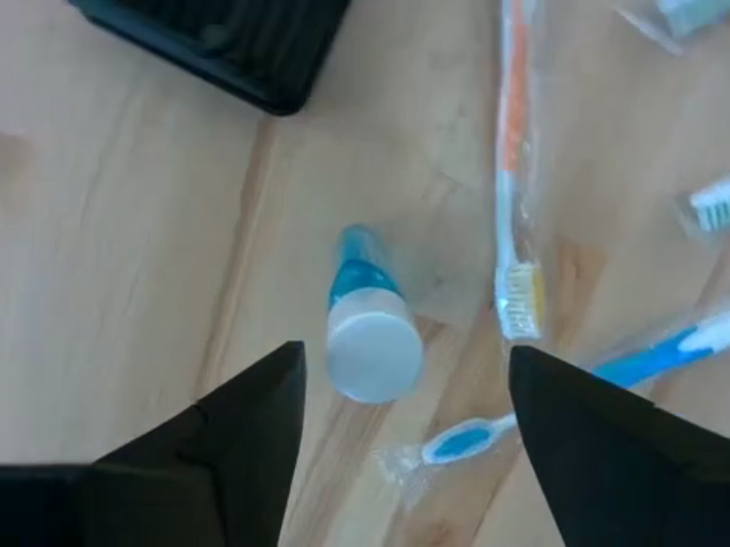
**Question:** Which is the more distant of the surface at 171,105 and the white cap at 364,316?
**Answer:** The surface at 171,105.

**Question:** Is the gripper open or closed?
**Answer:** It's open.

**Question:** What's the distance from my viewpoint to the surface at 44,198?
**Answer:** 18.0 cm or so.

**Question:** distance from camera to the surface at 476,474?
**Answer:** About 21.3 cm.

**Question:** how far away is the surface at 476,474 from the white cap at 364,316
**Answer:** Estimated: 14.4 cm.

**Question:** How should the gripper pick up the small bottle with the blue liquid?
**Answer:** Close the fingers gently around its sides, without squeezing hard enough to crush it or make it leak.

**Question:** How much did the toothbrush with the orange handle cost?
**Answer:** I can't tell its price from the photo.

